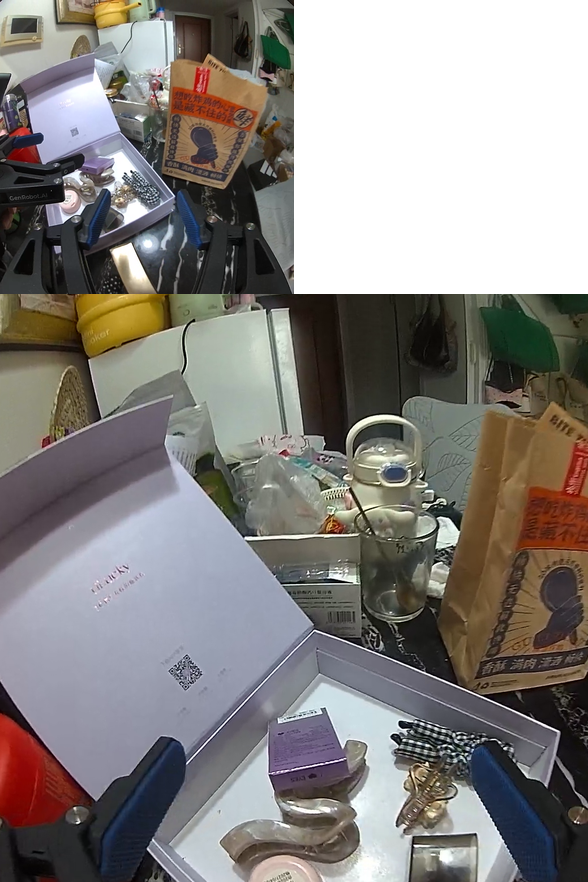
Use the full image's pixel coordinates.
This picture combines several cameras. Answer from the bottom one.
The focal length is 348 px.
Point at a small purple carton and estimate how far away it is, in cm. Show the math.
Location: (307, 750)
Edge pixels: (268, 765), (340, 741)
Size in pixels = √((340 - 268)² + (765 - 741)²) = 76 px
True size ≈ 5.1 cm
Depth = focal length × true size / size in pixels = 348 × 5.1 / 76 = 23.4 cm
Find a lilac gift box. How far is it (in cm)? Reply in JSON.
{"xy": [440, 690], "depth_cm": 25.7}
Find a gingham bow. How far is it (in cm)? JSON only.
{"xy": [440, 744], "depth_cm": 25.4}
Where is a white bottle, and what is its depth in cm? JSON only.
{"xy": [387, 484], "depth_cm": 36.9}
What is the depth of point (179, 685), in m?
0.23
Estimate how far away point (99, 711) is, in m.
0.19
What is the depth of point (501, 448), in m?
0.18
